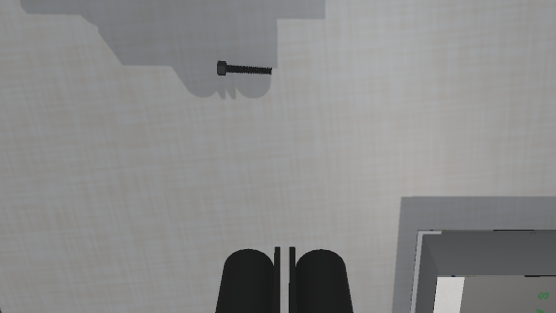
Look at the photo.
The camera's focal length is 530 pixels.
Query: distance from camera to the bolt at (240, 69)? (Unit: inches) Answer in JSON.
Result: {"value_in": 7.5}
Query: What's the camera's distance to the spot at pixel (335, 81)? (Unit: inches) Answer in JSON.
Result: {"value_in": 7.7}
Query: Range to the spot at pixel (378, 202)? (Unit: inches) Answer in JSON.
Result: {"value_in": 8.4}
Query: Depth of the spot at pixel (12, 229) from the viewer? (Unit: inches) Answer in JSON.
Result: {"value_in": 8.8}
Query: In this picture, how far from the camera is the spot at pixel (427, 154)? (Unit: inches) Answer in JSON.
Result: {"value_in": 8.1}
